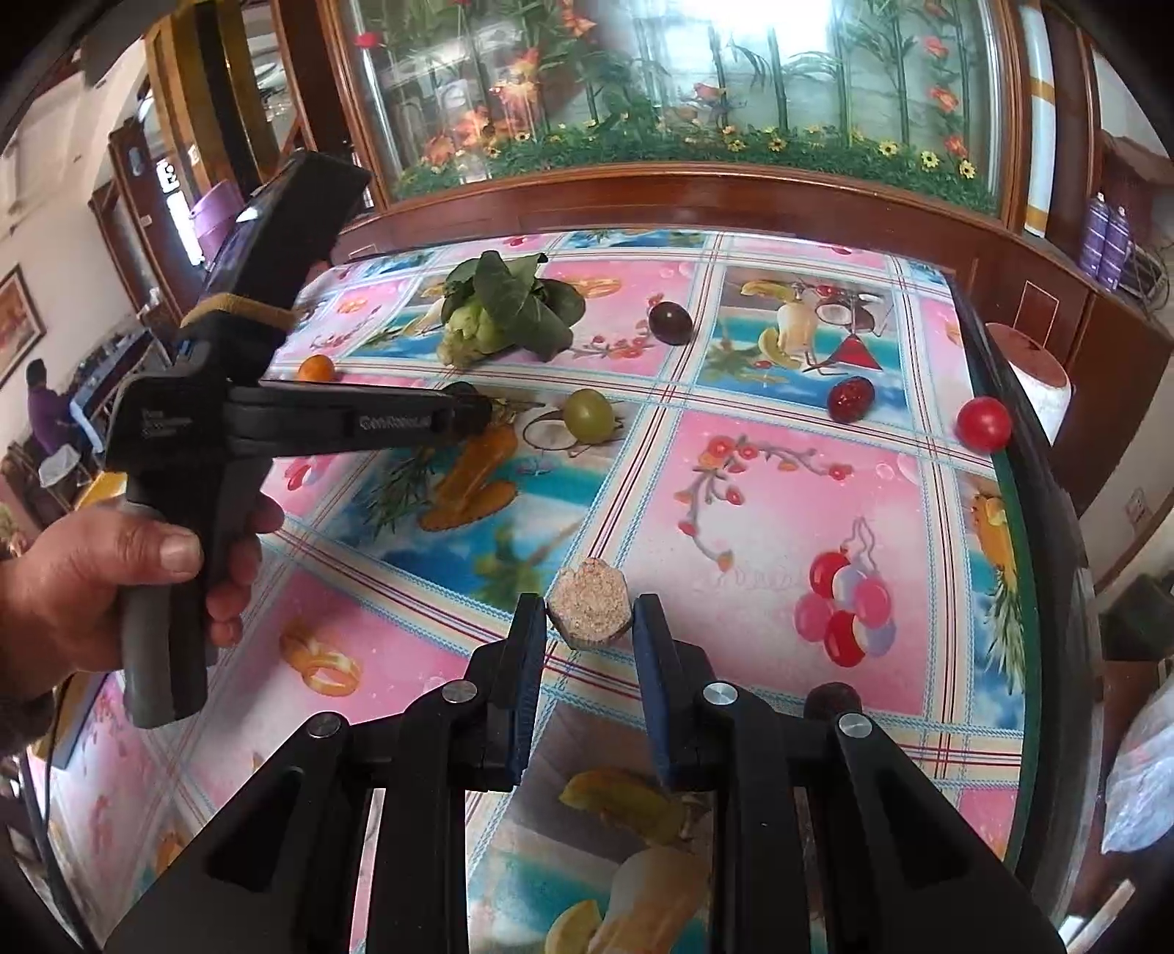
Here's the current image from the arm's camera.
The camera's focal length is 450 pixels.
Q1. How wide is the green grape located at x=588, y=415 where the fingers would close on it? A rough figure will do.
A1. Approximately 23 mm.

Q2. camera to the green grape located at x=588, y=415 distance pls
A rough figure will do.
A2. Approximately 203 mm.

